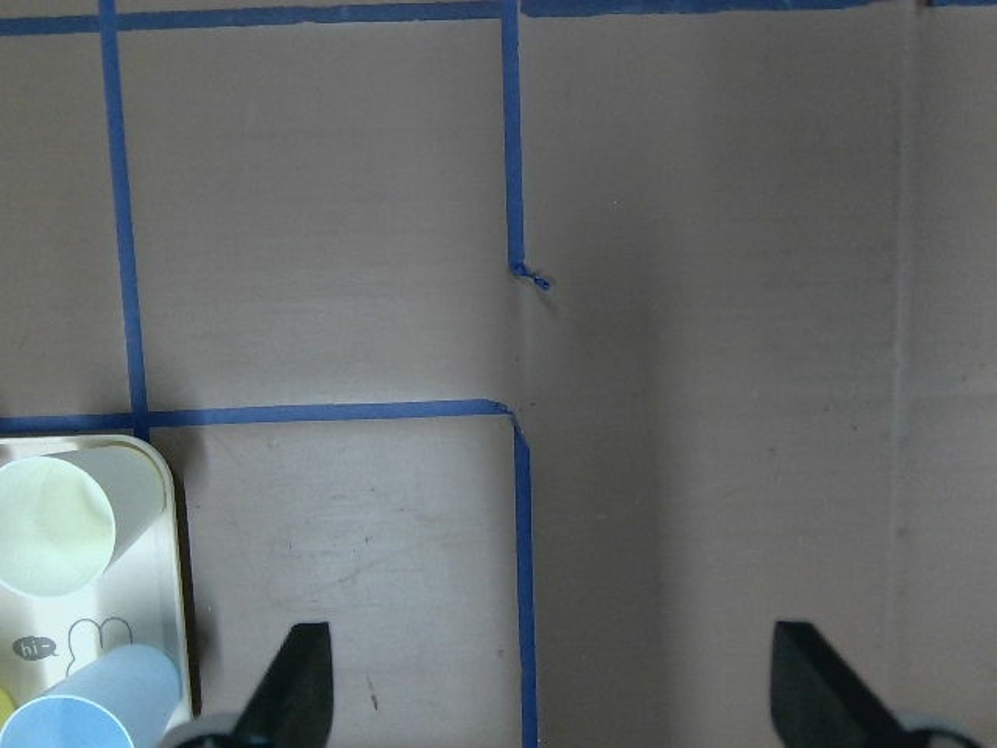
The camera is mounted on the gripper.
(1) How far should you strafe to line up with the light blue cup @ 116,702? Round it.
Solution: Left 23 centimeters.
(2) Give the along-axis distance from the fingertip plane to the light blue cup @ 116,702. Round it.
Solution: 22 centimeters.
